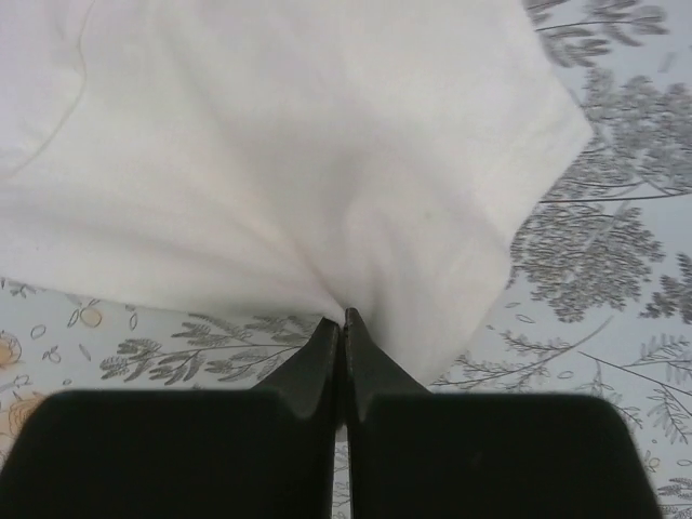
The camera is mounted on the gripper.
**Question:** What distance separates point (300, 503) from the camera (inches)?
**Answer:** 2.2 in, roughly.

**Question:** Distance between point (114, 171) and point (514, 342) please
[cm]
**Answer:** My estimate is 18.9 cm.

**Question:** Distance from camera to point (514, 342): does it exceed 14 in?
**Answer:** no

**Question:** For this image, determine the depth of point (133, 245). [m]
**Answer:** I'd estimate 0.177 m.

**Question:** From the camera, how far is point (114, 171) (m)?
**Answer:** Approximately 0.168 m.

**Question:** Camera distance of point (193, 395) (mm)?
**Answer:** 34 mm or so.

